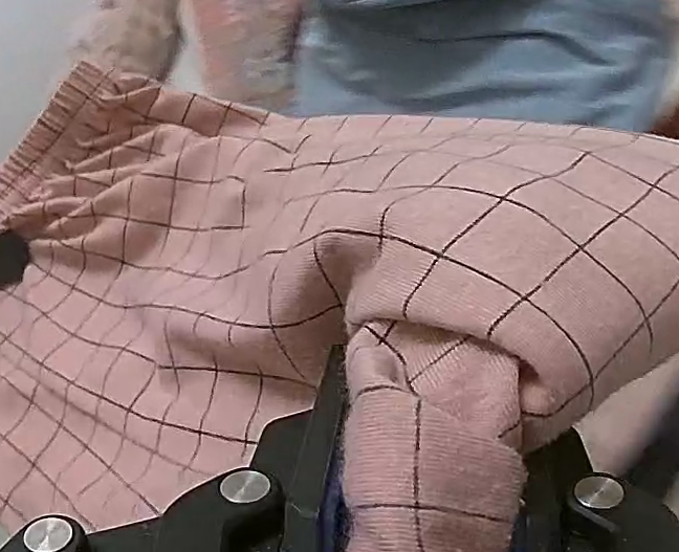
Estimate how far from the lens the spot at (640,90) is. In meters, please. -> 0.403 meters
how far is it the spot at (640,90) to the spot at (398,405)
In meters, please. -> 0.402 meters
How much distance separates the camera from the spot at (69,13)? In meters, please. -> 1.904 meters
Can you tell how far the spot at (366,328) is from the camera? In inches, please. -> 4.1 inches
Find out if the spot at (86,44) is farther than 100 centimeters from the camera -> no
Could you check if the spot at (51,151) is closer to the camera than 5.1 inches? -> no
